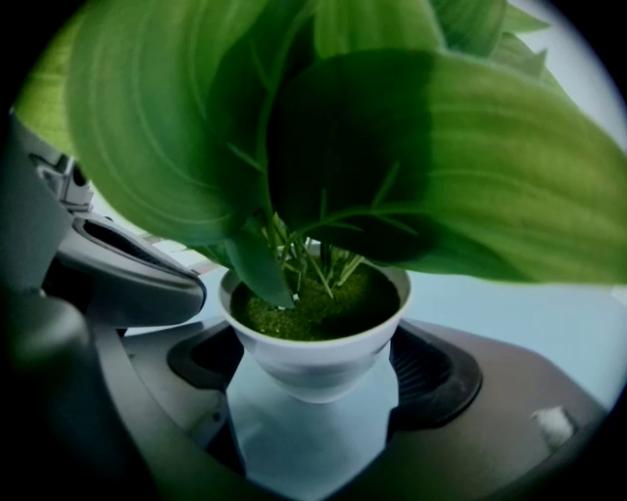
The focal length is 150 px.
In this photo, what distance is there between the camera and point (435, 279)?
0.745 ft

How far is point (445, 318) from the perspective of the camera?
0.137 meters

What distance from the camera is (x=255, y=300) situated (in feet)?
0.339

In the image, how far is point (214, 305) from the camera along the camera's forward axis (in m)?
0.187

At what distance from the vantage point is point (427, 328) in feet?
0.245

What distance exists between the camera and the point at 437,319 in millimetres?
139

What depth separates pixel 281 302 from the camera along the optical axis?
96 mm

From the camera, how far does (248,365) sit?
0.346ft

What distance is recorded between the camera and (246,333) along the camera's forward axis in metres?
0.063

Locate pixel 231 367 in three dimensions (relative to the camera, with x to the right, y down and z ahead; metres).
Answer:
(-0.063, 0.090, 0.084)
